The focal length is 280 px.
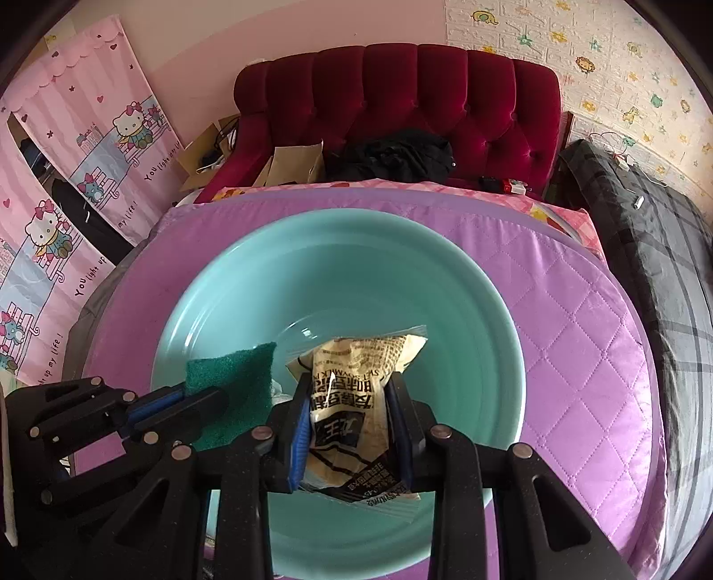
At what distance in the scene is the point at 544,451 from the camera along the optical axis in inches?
6.97

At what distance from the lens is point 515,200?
0.35 metres

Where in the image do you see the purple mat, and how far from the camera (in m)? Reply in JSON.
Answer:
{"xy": [579, 338], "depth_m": 0.213}

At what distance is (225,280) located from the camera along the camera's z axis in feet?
0.74

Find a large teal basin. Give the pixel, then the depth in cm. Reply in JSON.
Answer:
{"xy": [468, 304], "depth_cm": 17.8}

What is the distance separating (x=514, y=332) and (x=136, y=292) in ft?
1.62

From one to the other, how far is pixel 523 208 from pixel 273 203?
38.0 centimetres

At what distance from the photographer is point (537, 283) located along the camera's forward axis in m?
0.25

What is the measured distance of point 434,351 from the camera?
0.23m

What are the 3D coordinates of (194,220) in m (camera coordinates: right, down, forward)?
(-0.268, -0.152, 0.392)

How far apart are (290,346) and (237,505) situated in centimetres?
21.9

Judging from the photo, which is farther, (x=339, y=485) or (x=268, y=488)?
(x=339, y=485)

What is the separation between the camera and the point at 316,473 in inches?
3.72

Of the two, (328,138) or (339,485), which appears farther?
(328,138)

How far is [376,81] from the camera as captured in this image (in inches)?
27.10

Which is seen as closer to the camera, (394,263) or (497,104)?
(394,263)

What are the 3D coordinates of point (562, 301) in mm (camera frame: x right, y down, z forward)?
(232, -9, 236)

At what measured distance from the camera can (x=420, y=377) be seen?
0.23 metres

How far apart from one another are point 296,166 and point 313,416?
99.1 centimetres
